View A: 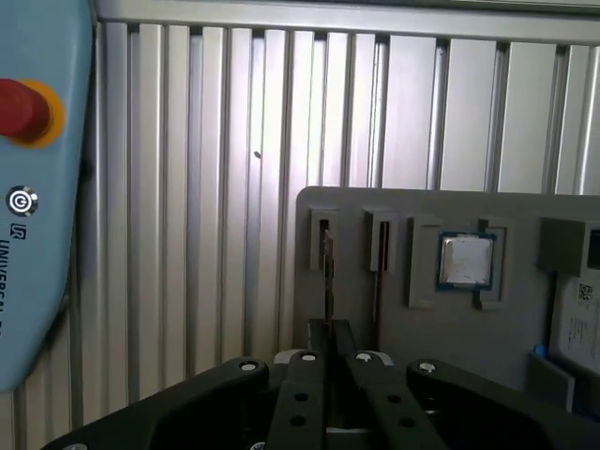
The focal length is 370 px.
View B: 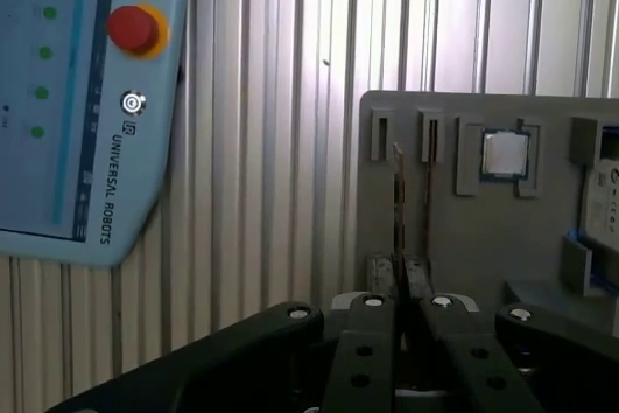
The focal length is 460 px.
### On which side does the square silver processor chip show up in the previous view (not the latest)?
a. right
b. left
a

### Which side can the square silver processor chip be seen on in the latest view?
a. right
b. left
a

